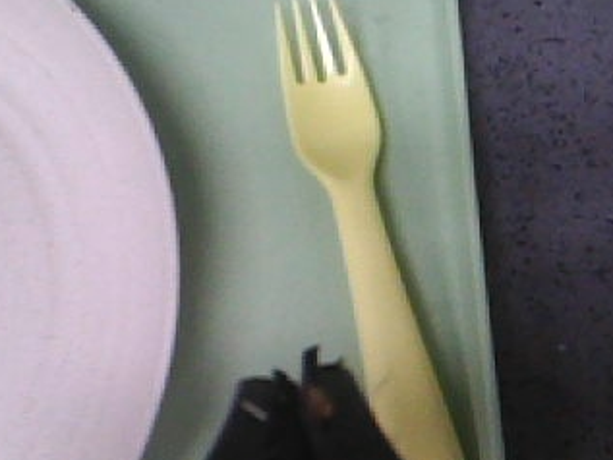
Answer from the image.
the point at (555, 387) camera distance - 0.25m
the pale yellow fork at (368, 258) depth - 0.26m
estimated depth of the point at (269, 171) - 0.27m
